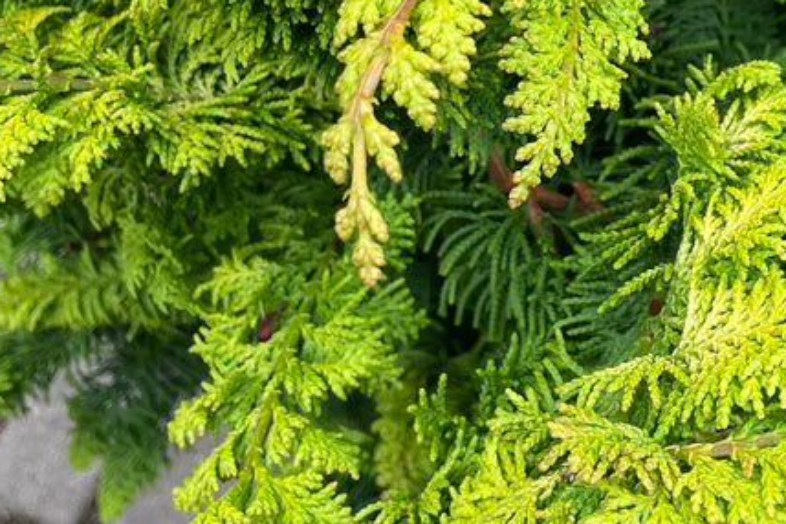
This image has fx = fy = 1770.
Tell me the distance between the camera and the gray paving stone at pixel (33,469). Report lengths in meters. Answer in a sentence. The gray paving stone at pixel (33,469) sits about 1.30 m away.
